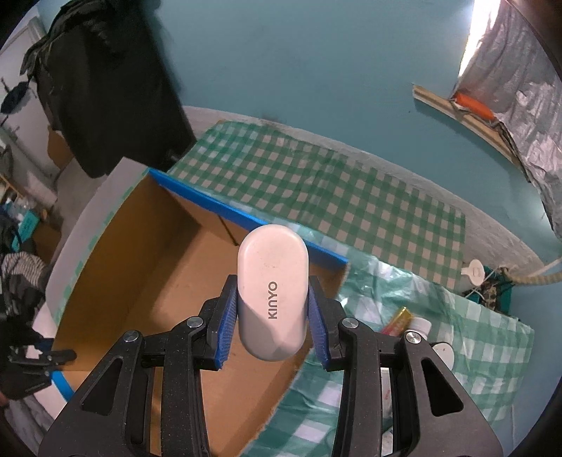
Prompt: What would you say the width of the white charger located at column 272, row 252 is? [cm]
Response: 3.4 centimetres

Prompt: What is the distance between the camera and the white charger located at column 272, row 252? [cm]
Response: 10.2 centimetres

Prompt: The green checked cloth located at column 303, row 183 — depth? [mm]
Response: 709 millimetres

